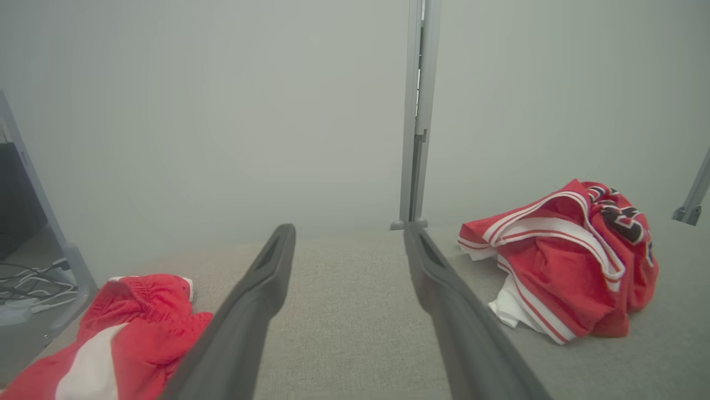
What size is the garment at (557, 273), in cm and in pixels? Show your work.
Real size ≈ 15.4 cm
Opposite edges: (496, 298), (650, 237)
Size in the image = sqrt((650 - 496)^2 + (298 - 237)^2) = 166 px
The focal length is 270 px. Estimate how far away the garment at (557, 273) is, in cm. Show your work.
Distance from the camera = focal length * real size / size in the image = 270 * 15.4 / 166 = 25.0 cm
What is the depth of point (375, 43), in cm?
62.6
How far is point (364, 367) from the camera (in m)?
0.235
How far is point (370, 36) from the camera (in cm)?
61.9
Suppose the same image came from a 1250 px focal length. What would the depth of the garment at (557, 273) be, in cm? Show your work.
Distance from the camera = focal length * real size / size in the image = 1250 * 15.4 / 166 = 116.0 cm
